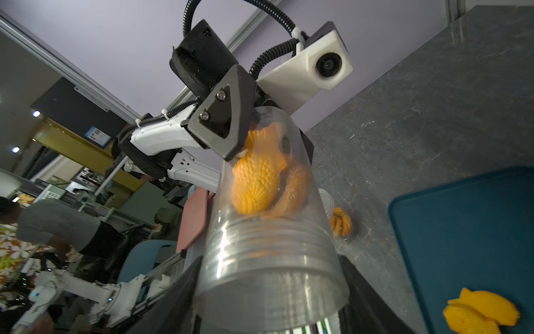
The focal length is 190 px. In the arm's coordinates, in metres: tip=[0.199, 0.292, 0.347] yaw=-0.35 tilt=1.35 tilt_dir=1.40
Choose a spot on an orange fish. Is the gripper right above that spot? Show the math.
Orange fish: pixel (256, 169)
Spot straight below the gripper: (269, 269)
Offset right in the image ≈ 0.013 m (as if seen from straight overhead; perspective puts the point's pixel left of the landing spot)
Offset up in the image ≈ 0.038 m
Image right, in the arm's axes = (cos(yaw), sin(yaw)) = (cos(-0.35), sin(-0.35)) = (0.939, -0.343)
Image up, in the arm's axes = (-sin(yaw), cos(yaw)) = (0.343, 0.939)
Move = offset right * image right + offset up * image up = 0.013 * (0.939, -0.343) + 0.038 * (0.343, 0.939) = (0.025, 0.031) m
Target = tip + move = (0.199, 0.292) + (0.025, 0.031) = (0.224, 0.323) m
Length of the move = sqrt(0.025^2 + 0.031^2) = 0.040 m
Lined up (within 0.02 m)? 0.040 >= 0.02, so no
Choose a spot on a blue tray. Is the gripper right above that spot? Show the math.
Blue tray: pixel (464, 224)
Spot straight below the gripper: (269, 269)
Offset right in the image ≈ 0.145 m
Offset up in the image ≈ 0.128 m
Image right, in the arm's axes = (cos(yaw), sin(yaw)) = (cos(-0.35), sin(-0.35)) = (0.939, -0.343)
Image up, in the arm's axes = (-sin(yaw), cos(yaw)) = (0.343, 0.939)
Move = offset right * image right + offset up * image up = 0.145 * (0.939, -0.343) + 0.128 * (0.343, 0.939) = (0.180, 0.070) m
Target = tip + move = (0.199, 0.292) + (0.180, 0.070) = (0.379, 0.362) m
Length of the move = sqrt(0.180^2 + 0.070^2) = 0.193 m
Lined up (within 0.02 m)? 0.193 >= 0.02, so no
